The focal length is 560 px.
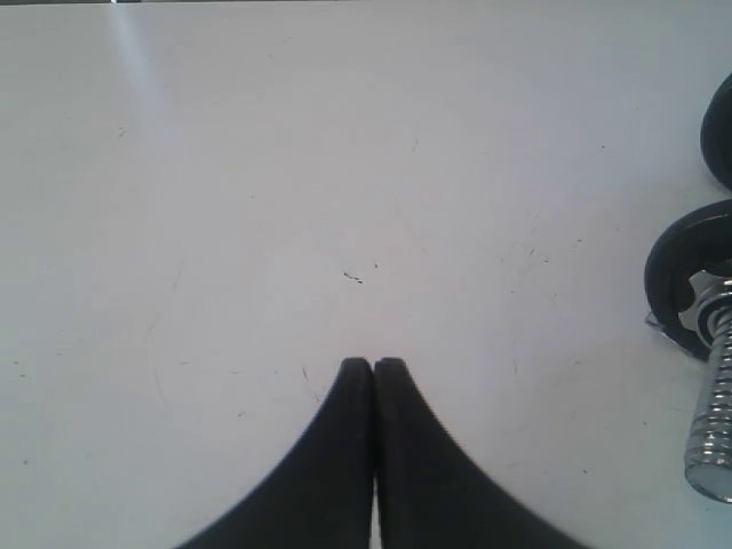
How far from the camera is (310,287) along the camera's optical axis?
31.6 centimetres

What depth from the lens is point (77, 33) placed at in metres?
0.61

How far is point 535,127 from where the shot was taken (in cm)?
44.1

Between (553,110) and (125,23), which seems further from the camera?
(125,23)

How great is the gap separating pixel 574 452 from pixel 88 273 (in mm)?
273

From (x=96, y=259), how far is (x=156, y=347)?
0.286 feet

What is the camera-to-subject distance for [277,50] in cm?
56.0

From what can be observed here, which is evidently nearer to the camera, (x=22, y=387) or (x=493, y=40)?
(x=22, y=387)

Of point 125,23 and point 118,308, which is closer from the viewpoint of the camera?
point 118,308

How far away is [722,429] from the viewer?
0.639 ft

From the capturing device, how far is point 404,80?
50.6cm

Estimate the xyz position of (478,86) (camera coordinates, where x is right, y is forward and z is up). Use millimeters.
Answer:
(100, 493, 142)

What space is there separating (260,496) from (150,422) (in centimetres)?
20.7

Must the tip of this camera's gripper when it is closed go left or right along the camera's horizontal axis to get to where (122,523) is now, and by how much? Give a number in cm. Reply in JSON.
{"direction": "left", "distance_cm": 9.5}

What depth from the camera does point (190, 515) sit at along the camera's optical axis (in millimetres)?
223

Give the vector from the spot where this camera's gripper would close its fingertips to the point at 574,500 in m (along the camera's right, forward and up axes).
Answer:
(0.081, 0.104, -0.067)

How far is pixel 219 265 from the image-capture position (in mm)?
331

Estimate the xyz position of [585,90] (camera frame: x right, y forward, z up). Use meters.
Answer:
(0.187, 0.480, 0.134)

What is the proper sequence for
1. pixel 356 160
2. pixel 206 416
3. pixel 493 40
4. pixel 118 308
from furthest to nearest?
pixel 493 40, pixel 356 160, pixel 118 308, pixel 206 416

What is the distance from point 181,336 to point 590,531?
20.4 cm

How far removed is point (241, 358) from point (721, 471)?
0.20 m

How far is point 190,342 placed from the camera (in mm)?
288

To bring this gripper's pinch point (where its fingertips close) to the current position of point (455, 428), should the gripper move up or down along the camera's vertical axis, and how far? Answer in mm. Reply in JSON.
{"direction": "down", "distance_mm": 47}

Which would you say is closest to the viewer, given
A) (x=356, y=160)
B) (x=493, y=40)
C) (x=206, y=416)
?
(x=206, y=416)

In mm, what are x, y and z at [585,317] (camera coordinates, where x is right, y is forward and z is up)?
(115, 295, -36)

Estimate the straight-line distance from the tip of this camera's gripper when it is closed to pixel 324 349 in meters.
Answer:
0.17
